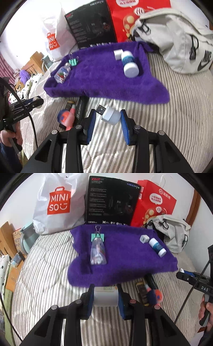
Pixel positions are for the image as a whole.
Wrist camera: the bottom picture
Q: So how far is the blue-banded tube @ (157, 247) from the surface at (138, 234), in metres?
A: 0.107 m.
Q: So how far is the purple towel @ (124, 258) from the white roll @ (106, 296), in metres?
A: 0.160 m.
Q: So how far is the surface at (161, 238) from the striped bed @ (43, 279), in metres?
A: 0.538 m.
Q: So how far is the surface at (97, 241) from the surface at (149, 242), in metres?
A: 0.214 m.
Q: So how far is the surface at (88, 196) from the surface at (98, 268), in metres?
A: 0.283 m.
